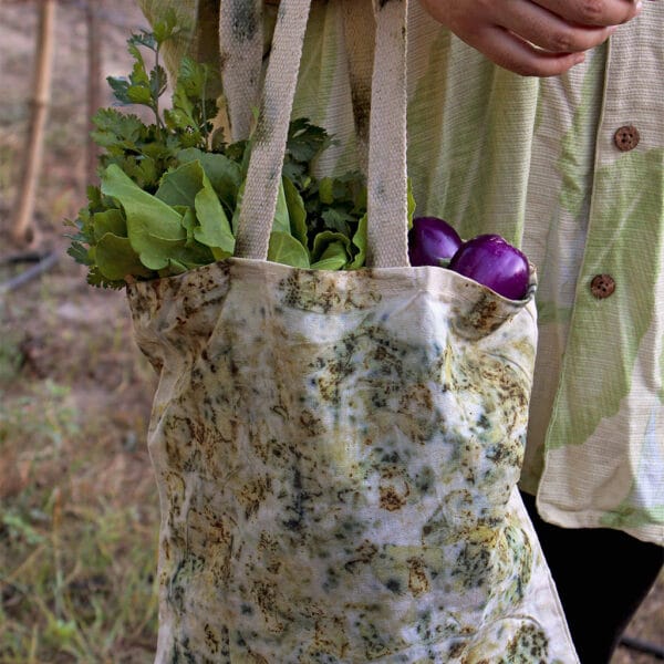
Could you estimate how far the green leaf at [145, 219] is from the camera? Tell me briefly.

Somewhere near 128 cm.

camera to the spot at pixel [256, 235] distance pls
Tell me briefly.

Depth: 126 cm.

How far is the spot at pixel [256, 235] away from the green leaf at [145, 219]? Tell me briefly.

Looks like 10 cm.

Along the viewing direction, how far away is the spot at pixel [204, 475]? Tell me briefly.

136 cm, roughly.

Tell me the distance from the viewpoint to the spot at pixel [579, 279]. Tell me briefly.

I'd estimate 147 cm.

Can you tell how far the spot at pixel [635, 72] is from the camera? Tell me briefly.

About 145 cm.

